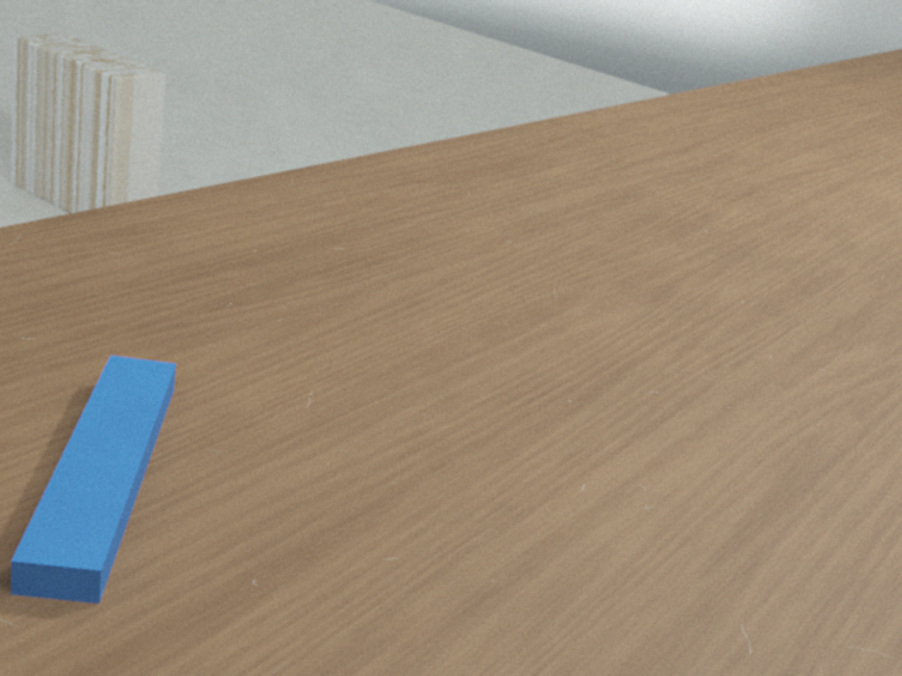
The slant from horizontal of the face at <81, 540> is 0 degrees.
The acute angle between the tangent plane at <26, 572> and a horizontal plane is 90 degrees.
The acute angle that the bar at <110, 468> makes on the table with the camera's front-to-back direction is 7 degrees.
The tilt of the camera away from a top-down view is 65 degrees.
